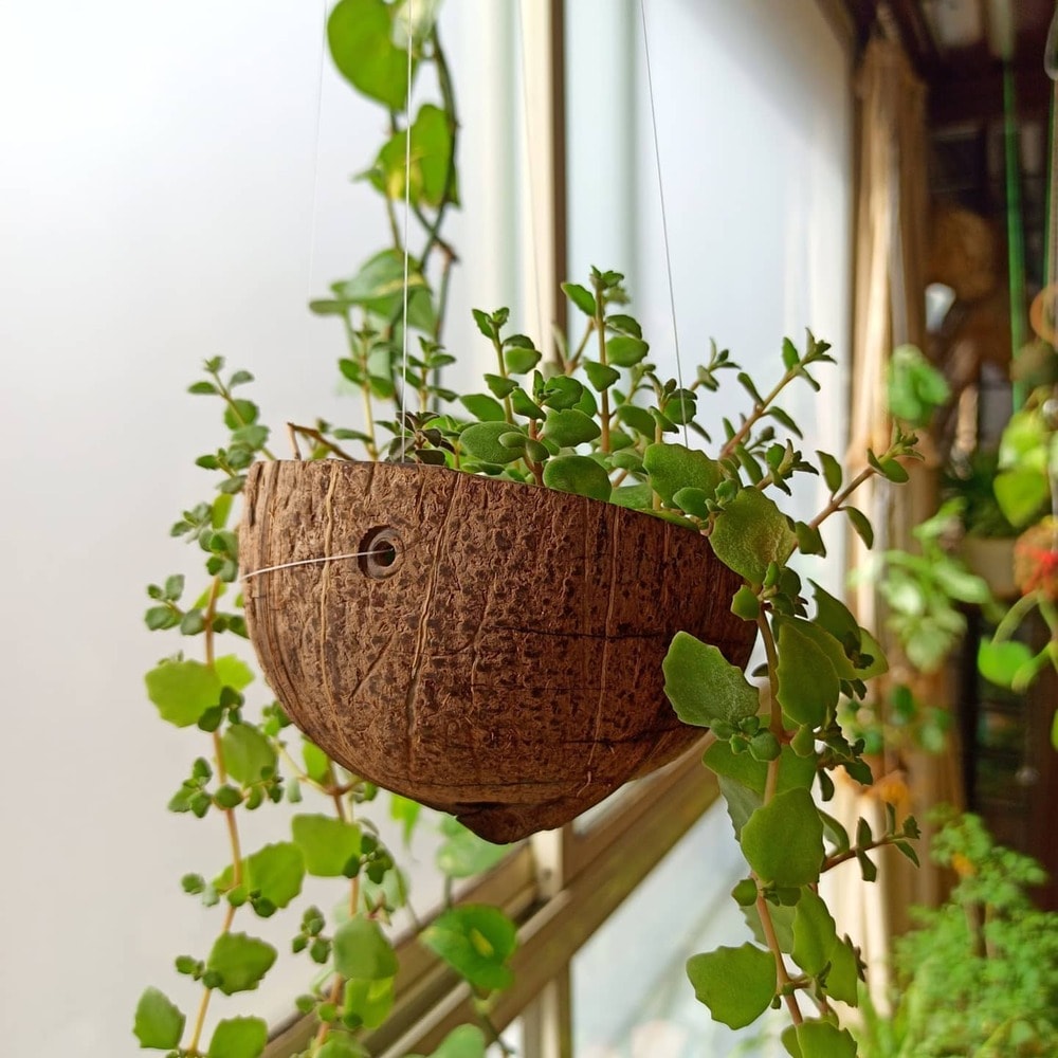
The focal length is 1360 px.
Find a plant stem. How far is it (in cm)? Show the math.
Position in the image: (773, 700)
Edge pixels: (763, 609), (773, 796)
Apparent span = √((773 - 763)² + (796 - 609)²) = 187 px
Real span ≈ 4.5 cm
Distance from the camera = focal length × real span / apparent span = 1360 × 4.5 / 187 = 32.7 cm
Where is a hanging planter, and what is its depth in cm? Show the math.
Position in the image: (477, 634)
Edge pixels: (244, 566), (744, 663)
Apparent span = √((744 - 244)² + (663 - 566)²) = 509 px
Real span ≈ 11.6 cm
Distance from the camera = focal length × real span / apparent span = 1360 × 11.6 / 509 = 31.0 cm
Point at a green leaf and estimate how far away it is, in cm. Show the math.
Position in the image: (804, 677)
Edge pixels: (789, 621), (818, 726)
Apparent span = √((818 - 789)² + (726 - 621)²) = 109 px
Real span ≈ 2.4 cm
Distance from the camera = focal length × real span / apparent span = 1360 × 2.4 / 109 = 29.9 cm
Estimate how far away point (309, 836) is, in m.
0.450
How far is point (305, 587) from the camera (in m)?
0.317
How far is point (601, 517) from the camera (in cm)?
30.3
